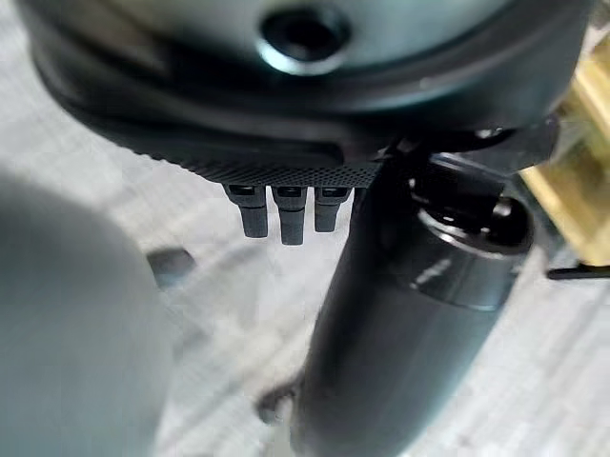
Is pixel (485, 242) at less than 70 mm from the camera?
Yes.
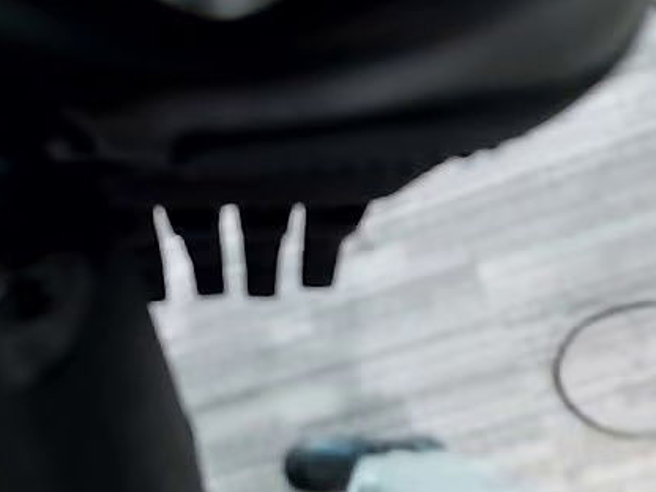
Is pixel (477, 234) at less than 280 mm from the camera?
No.
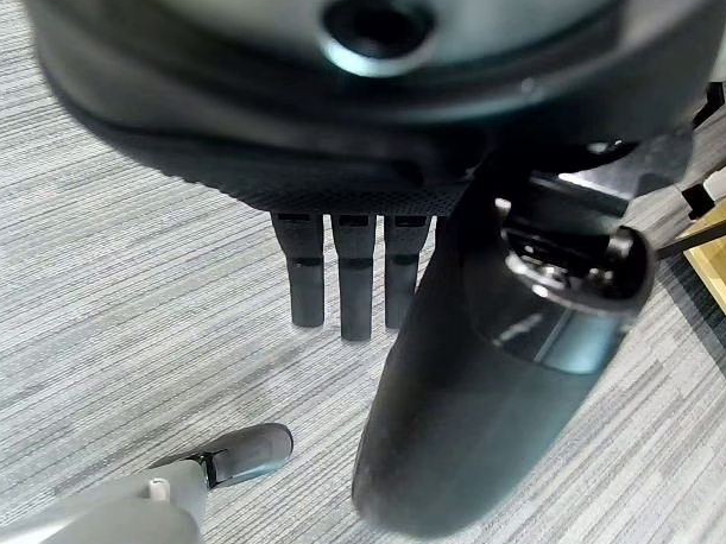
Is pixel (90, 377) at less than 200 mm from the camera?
No.
